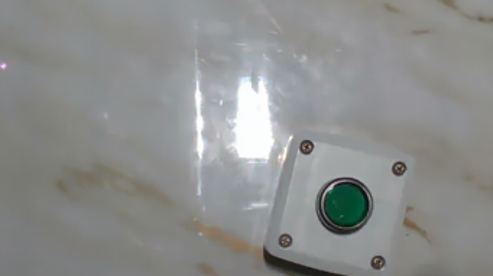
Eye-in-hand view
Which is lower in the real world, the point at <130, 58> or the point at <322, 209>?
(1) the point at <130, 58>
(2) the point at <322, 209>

1

